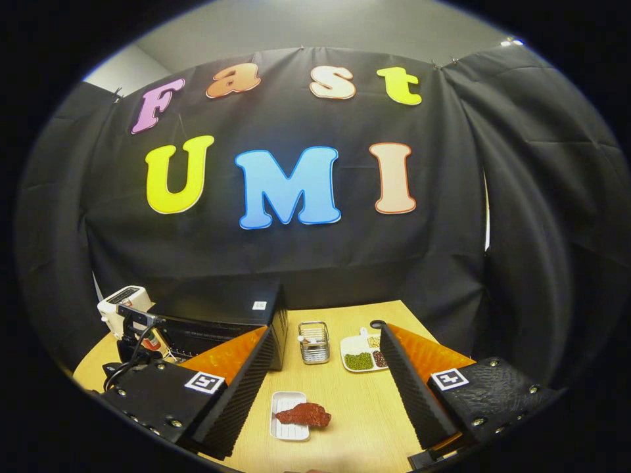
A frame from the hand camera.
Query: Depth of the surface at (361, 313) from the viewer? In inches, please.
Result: 26.0
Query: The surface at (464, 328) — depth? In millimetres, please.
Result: 622
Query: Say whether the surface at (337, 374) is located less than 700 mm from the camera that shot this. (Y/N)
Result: Y
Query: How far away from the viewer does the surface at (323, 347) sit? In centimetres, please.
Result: 46.4
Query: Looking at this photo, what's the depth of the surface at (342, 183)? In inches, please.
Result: 26.6
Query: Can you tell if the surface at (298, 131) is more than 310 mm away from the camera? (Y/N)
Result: Y
